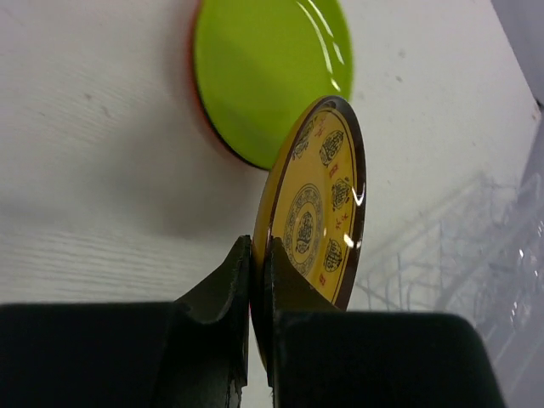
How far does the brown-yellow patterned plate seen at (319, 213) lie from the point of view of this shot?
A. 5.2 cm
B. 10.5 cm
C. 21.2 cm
C

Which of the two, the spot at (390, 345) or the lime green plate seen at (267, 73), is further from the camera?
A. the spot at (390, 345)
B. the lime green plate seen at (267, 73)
B

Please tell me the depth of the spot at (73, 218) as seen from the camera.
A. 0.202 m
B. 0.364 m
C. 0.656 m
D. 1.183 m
A

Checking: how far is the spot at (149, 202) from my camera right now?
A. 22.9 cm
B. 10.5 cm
A

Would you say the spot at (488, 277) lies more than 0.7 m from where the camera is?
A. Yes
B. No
B

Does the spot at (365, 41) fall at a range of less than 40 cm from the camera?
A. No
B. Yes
B

